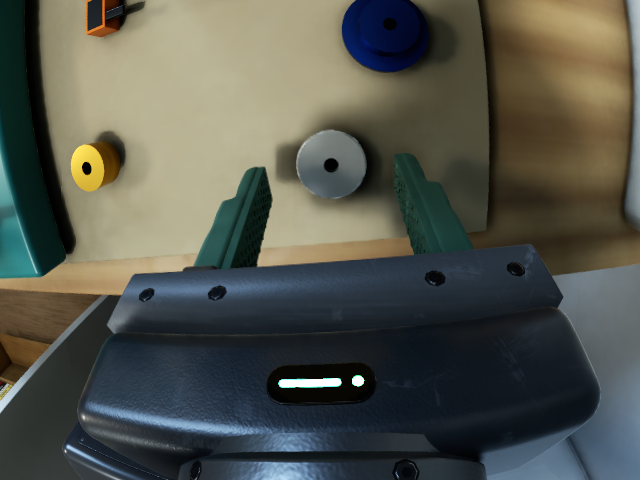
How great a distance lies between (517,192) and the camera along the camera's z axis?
0.19m

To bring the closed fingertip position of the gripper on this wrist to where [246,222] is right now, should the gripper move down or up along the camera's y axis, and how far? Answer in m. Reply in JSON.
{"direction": "down", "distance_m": 0.024}

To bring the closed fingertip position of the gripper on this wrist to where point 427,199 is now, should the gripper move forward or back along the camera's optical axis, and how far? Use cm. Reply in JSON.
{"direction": "back", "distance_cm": 4.4}

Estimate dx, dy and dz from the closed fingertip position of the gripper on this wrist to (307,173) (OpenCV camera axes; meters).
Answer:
(-0.012, -0.005, 0.014)

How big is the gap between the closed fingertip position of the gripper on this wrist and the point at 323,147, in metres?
0.02

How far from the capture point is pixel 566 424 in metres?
0.04

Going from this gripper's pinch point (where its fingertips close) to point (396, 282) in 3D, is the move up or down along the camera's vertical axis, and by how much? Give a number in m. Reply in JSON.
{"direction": "down", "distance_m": 0.040}

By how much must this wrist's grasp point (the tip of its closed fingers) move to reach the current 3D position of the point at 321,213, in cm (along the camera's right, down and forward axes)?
(-0.5, 1.6, 3.1)

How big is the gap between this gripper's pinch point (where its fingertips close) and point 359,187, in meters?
0.03

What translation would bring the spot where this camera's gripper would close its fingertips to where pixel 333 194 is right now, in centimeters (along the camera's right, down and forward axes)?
(0.2, 0.6, 1.8)

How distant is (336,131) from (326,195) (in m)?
0.04

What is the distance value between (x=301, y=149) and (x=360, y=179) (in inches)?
1.39

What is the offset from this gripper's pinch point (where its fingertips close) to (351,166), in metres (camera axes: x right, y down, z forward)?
(0.011, -0.008, 0.012)

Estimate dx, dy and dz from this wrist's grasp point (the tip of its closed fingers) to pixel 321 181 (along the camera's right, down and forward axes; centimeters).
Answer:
(-0.5, 0.0, 1.6)

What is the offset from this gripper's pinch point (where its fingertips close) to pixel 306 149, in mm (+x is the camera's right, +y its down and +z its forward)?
(-13, -17, 9)

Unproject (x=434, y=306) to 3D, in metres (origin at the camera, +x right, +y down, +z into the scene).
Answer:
(0.024, 0.014, 0.065)

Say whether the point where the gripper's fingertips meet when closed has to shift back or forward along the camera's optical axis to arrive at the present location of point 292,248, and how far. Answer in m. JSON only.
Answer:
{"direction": "forward", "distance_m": 0.049}

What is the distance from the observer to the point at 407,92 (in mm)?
163

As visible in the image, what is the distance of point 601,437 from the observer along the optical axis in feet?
1.42

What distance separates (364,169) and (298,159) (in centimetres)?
3.5
